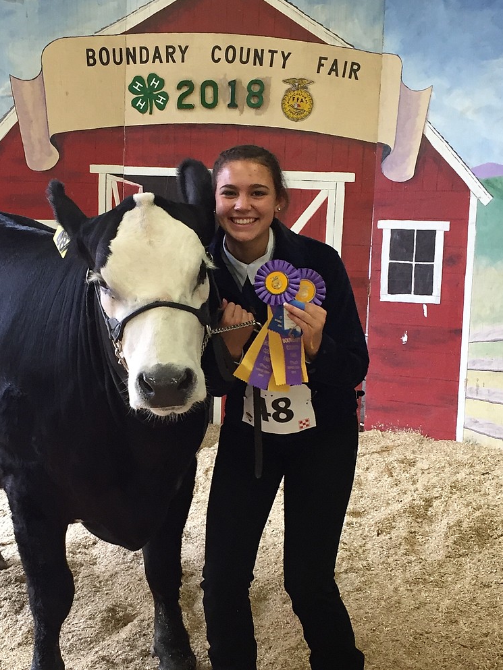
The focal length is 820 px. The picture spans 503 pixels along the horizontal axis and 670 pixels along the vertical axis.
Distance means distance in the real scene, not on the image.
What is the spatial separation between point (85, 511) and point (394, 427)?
3.15 metres

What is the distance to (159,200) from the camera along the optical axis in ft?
6.65

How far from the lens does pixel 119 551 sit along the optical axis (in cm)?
356

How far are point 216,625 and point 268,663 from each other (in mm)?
591

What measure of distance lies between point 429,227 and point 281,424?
322 centimetres

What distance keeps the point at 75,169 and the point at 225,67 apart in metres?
1.06

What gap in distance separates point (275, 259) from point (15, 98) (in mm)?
2987

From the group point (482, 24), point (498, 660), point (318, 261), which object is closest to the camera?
point (318, 261)

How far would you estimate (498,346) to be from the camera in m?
4.85

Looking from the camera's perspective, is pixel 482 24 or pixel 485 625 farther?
pixel 482 24

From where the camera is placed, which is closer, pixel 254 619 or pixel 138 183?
pixel 254 619

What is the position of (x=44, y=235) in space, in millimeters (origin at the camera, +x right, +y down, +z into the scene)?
(-717, -344, 2820)

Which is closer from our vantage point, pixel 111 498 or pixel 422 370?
pixel 111 498

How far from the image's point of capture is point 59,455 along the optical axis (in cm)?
225

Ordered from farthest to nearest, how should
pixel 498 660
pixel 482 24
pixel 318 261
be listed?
pixel 482 24, pixel 498 660, pixel 318 261

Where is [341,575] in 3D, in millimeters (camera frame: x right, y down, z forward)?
(369, 991, 3328)

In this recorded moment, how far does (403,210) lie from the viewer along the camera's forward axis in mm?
5035

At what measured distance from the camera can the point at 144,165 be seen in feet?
16.1

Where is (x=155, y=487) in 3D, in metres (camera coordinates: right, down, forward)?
(-0.27, 0.43, 2.29)

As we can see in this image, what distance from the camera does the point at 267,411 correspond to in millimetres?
2046

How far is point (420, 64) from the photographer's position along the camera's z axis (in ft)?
16.1

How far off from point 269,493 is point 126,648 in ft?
3.33

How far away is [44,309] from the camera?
2.40 m
